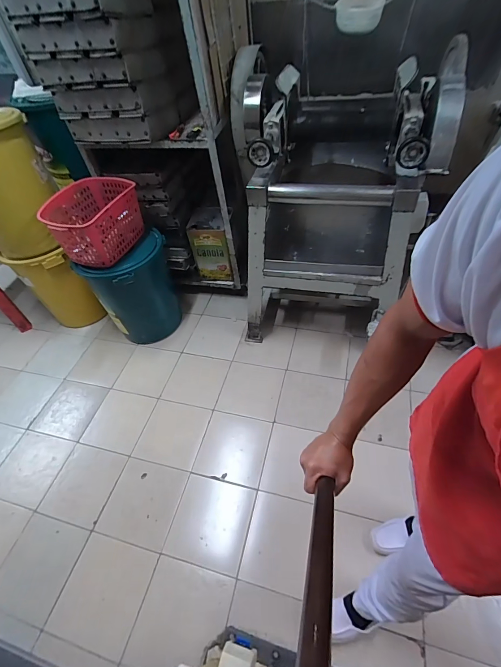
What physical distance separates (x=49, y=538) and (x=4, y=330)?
1.37 metres

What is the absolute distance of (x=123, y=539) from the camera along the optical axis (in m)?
1.24

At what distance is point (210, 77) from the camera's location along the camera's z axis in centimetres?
132.1

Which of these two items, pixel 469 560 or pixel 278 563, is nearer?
pixel 469 560

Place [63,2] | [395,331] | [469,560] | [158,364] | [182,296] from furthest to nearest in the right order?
[182,296] → [158,364] → [63,2] → [469,560] → [395,331]

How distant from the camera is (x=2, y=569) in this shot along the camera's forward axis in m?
1.20

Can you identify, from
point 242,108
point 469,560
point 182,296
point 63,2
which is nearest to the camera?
point 469,560

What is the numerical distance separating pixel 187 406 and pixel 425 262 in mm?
1428

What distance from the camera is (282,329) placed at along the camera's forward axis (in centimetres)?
184.5

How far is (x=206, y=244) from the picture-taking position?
1.82m

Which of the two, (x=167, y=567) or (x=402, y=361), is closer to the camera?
(x=402, y=361)

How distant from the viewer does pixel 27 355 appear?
1912mm

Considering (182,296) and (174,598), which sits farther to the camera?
(182,296)

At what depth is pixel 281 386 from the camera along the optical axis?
1.60 metres

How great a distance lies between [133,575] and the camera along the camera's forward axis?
1168 mm

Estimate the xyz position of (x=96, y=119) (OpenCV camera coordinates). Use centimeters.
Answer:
(-62.7, -87.1, 130.4)

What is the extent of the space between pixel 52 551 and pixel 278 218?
5.598 ft

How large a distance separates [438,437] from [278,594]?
2.941 feet

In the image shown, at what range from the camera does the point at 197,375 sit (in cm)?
171.2

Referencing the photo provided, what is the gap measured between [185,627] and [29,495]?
83.3 centimetres

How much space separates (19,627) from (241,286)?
1694mm

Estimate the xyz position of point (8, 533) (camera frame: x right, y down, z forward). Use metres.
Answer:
(-0.956, 0.793, 1.270)

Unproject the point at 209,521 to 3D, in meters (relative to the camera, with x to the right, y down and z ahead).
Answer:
(-0.162, 0.738, 1.258)
